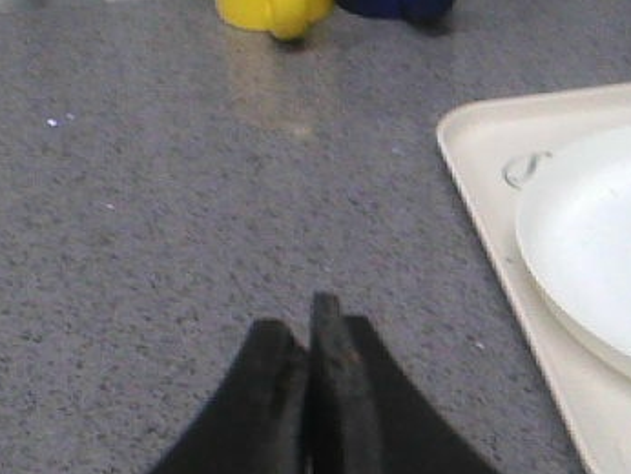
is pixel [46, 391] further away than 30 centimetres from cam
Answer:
Yes
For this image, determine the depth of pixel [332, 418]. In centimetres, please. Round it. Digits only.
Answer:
10
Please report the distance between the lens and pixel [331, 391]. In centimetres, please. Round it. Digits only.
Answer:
10
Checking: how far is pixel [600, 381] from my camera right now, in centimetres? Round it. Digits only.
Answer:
35
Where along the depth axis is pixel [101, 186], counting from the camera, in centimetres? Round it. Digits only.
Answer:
48
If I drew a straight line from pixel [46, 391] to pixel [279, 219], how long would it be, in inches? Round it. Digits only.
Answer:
6
